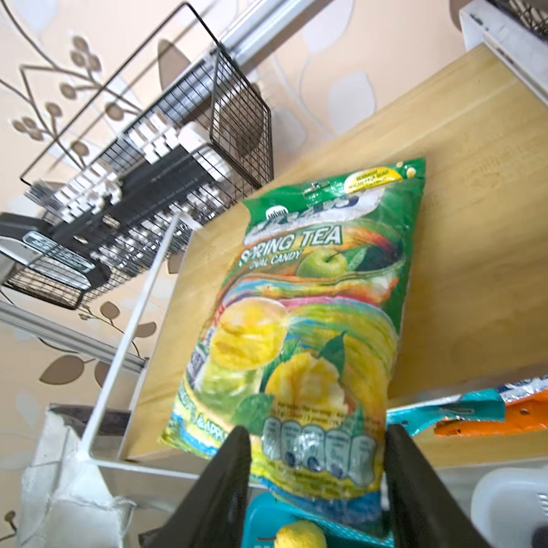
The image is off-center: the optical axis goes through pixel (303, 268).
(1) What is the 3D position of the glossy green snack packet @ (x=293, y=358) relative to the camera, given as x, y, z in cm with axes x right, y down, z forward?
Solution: (-0.9, 3.1, 11.0)
